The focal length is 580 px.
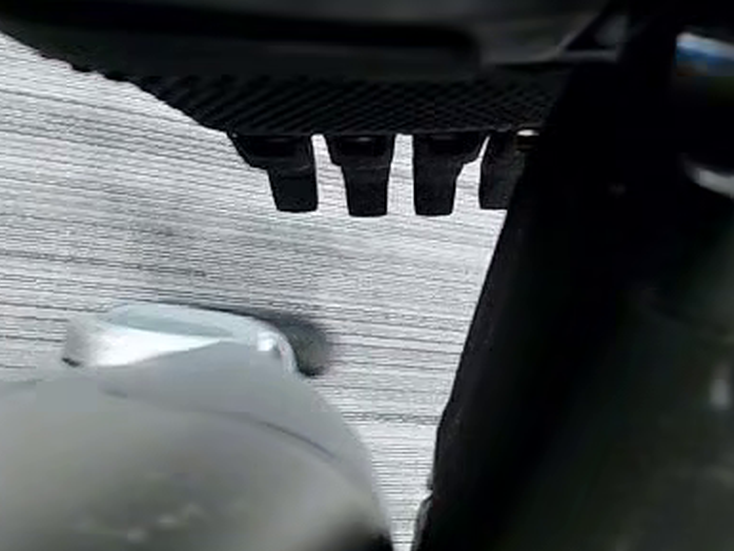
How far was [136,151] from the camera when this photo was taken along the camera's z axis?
1.974ft

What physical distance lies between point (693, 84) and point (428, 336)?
595 mm

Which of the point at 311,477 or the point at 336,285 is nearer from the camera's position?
the point at 311,477

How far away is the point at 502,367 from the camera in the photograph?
0.06m

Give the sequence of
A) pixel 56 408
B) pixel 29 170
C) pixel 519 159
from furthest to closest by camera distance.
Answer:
1. pixel 29 170
2. pixel 56 408
3. pixel 519 159

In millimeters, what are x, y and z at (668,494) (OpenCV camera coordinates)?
(25, 18, 47)

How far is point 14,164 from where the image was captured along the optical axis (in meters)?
0.58

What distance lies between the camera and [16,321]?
1.843 feet

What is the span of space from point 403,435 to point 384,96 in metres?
0.57

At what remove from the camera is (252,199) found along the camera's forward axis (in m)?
0.62

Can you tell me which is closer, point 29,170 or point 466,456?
point 466,456

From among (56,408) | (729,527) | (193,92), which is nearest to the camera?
(729,527)

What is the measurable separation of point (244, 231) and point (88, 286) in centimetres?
15.5

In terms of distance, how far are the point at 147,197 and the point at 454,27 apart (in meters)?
0.59

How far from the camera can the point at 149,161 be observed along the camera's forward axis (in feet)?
1.98

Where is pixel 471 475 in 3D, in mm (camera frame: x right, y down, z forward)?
(12, 22, 62)

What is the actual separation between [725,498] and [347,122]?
67 millimetres

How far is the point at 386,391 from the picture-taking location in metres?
0.61

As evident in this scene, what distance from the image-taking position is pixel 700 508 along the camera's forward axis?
0.156ft

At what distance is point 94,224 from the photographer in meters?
0.58

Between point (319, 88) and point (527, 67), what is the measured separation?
27 mm

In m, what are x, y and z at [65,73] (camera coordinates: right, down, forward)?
(-0.298, -0.200, 0.603)

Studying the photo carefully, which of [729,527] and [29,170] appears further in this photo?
[29,170]
